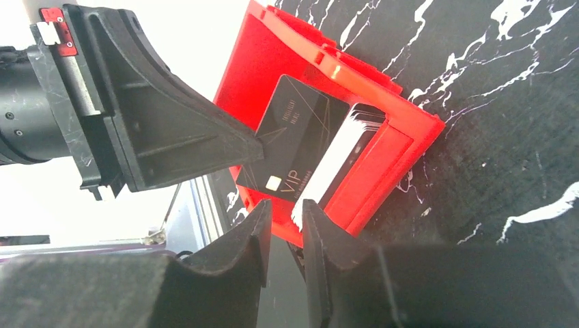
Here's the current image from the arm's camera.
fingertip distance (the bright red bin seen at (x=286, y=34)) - 11.8 cm
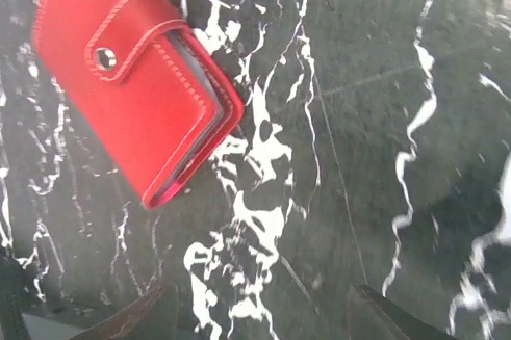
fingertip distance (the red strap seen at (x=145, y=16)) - 11.9 cm
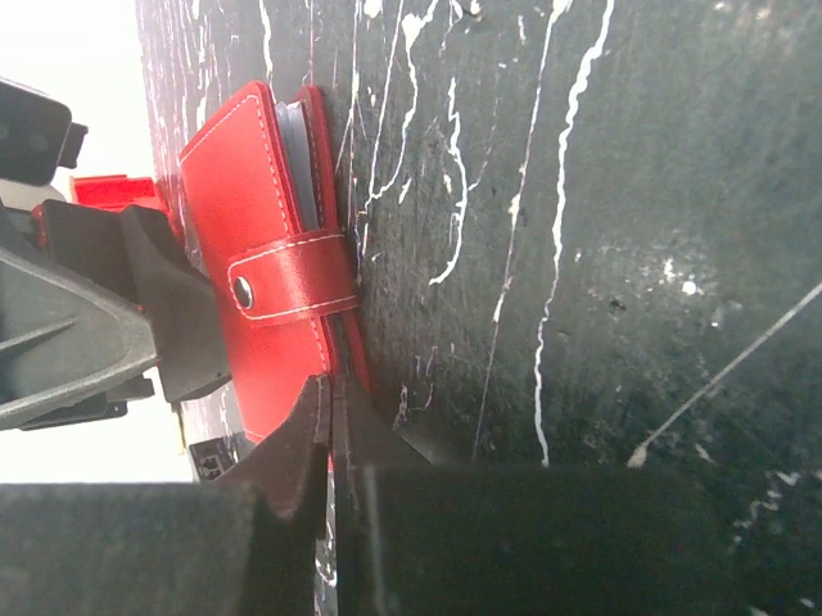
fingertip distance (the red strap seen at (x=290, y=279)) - 3.1 cm
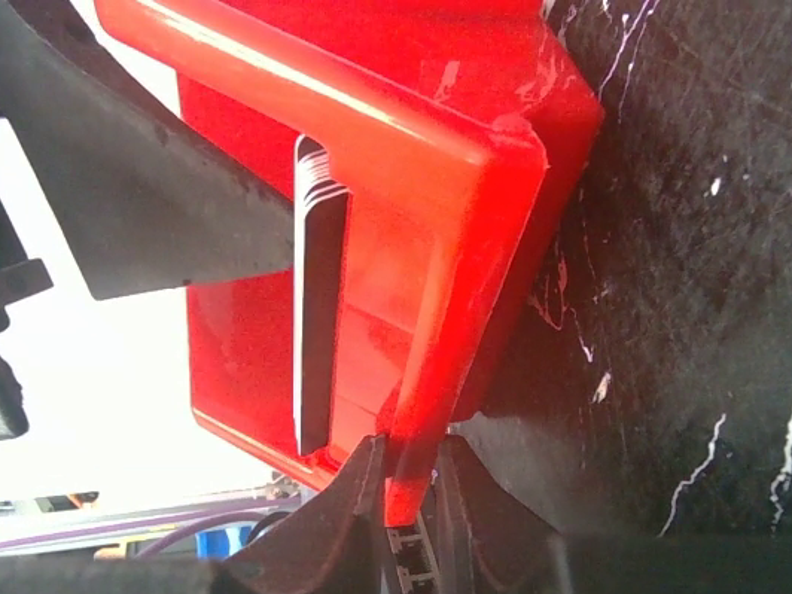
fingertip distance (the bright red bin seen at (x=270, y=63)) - 8.8 cm
